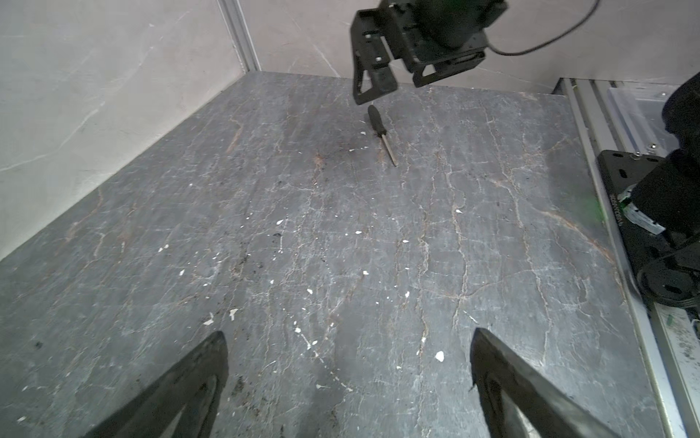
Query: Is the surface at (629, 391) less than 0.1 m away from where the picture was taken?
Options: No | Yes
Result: No
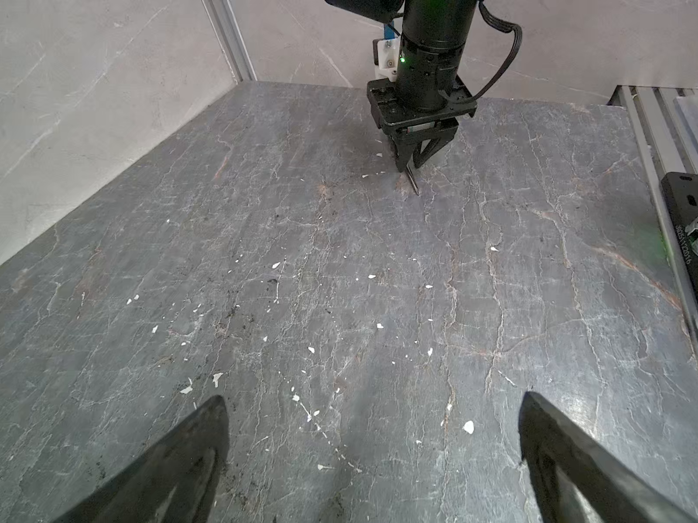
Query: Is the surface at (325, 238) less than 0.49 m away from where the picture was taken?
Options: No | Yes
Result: Yes
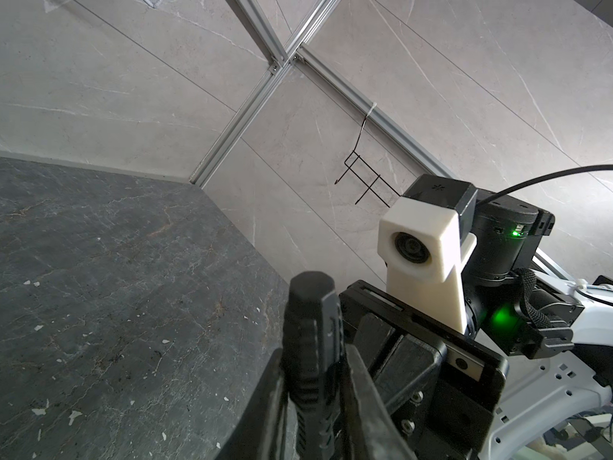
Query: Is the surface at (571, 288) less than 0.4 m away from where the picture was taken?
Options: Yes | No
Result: Yes
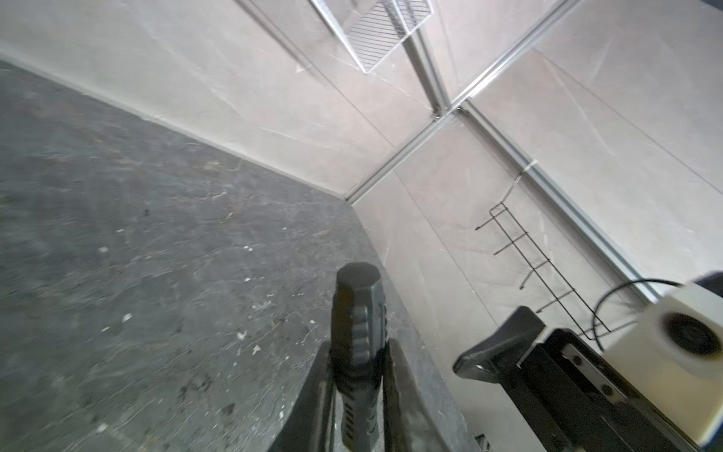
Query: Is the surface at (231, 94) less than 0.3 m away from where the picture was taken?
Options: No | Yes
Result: No
